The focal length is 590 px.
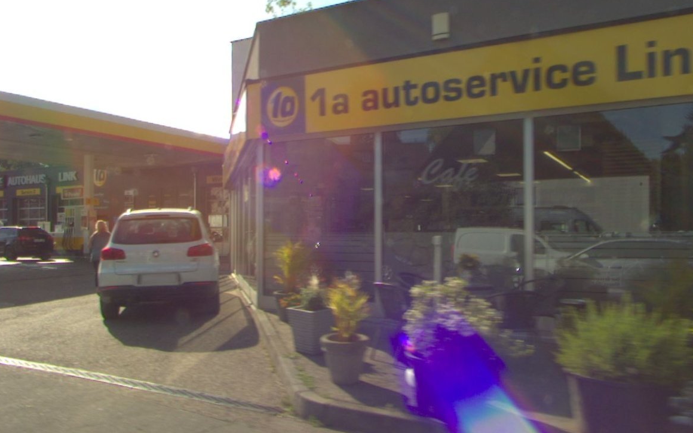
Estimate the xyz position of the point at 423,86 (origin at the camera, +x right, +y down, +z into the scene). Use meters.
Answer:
(0.95, -1.54, 7.27)

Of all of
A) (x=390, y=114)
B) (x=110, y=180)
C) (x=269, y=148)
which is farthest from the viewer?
(x=110, y=180)

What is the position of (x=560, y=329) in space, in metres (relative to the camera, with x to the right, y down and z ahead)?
(2.40, 1.23, 6.67)

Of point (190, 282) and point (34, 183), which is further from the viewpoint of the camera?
point (34, 183)

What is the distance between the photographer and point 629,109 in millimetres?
6405

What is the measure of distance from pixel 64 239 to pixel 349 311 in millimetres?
25104

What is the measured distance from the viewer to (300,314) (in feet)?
19.1

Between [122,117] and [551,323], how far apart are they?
19299mm

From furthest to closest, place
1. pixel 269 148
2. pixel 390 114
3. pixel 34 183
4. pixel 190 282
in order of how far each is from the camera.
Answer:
pixel 34 183 → pixel 269 148 → pixel 190 282 → pixel 390 114

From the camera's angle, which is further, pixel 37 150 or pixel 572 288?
pixel 37 150

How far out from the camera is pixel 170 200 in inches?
1198

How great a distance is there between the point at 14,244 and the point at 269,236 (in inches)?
735

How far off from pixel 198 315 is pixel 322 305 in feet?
12.7

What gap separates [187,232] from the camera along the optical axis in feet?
29.5

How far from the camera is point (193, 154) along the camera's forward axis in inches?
1070

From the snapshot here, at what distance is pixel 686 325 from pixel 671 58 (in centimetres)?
294

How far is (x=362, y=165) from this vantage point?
1407cm

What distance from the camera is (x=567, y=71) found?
21.4 feet

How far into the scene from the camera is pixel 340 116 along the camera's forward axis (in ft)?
25.9

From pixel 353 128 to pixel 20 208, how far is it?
120 ft

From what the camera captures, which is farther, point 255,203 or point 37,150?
point 37,150

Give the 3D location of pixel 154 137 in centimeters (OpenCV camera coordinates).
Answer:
(-774, -308, 2336)

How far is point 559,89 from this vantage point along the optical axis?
6544 mm
